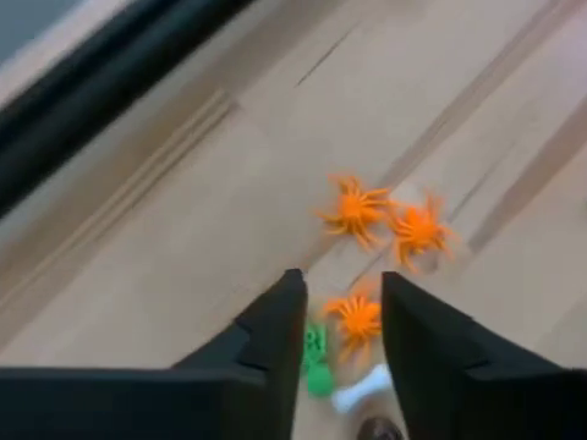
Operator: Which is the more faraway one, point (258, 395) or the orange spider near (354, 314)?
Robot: orange spider near (354, 314)
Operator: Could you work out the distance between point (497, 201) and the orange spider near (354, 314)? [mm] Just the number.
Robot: 73
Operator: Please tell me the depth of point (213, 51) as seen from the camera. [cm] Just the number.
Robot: 15.2
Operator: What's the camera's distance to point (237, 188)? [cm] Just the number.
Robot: 14.9
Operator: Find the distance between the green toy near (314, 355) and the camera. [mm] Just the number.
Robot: 145
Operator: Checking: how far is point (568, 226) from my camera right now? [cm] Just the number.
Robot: 15.4
